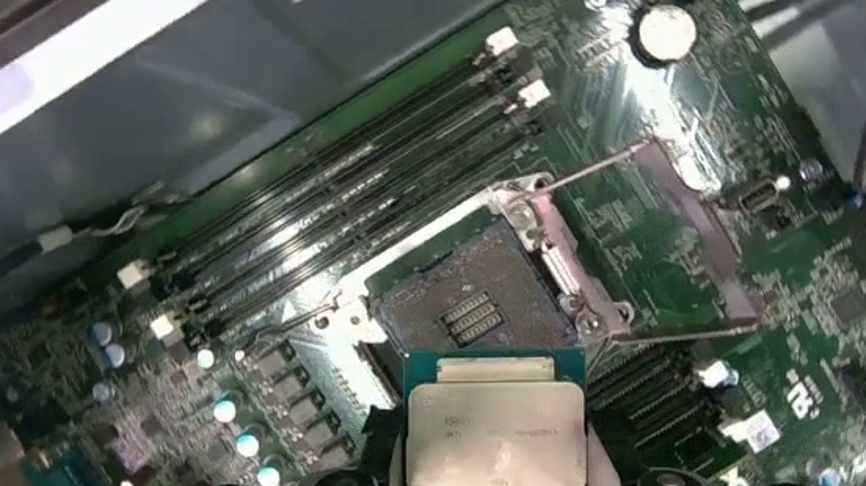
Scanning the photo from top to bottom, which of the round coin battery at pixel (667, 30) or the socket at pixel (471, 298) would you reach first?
the round coin battery
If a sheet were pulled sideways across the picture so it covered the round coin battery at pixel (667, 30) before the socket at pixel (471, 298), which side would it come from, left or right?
right
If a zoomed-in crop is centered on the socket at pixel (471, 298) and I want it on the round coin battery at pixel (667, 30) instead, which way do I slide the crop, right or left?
right
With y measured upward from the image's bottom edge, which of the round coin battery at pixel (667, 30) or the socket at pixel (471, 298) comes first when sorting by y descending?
the round coin battery
